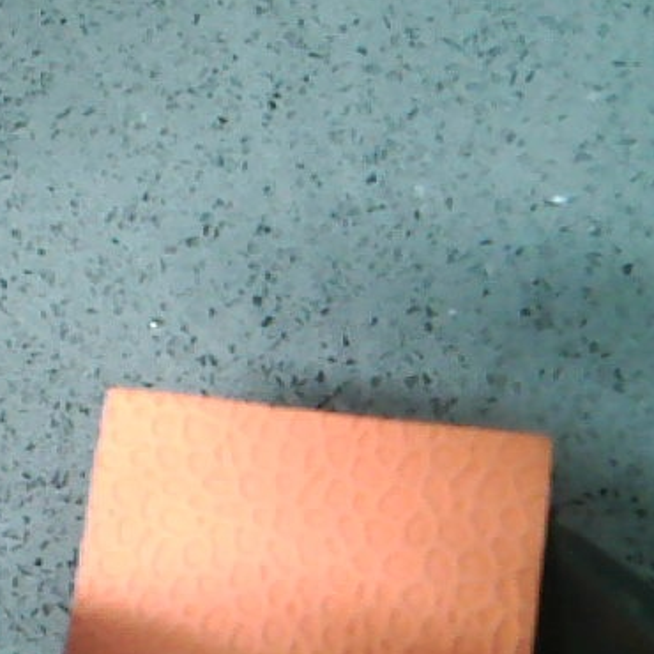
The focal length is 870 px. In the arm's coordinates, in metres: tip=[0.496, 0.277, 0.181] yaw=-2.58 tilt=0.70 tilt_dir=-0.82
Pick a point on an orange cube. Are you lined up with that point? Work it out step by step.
Orange cube: pixel (303, 593)
Going straight down, the gripper lands at: (249, 600)
Error right in the image ~ 0.007 m
Error up in the image ~ 0.000 m
Image right, in the arm's axes = (cos(yaw), sin(yaw)) = (cos(-2.58), sin(-2.58)) = (-0.846, -0.533)
Image up, in the arm's axes = (-sin(yaw), cos(yaw)) = (0.533, -0.846)
Move = error right * image right + error up * image up = 0.007 * (-0.846, -0.533) + 0.000 * (0.533, -0.846) = (-0.006, -0.004) m
Goal = tip + move = (0.496, 0.277) + (-0.006, -0.004) = (0.490, 0.273) m
Length of the move = sqrt((-0.006)**2 + (-0.004)**2) = 0.007 m
Lined up (within 0.02 m)? 0.007 < 0.02, so yes
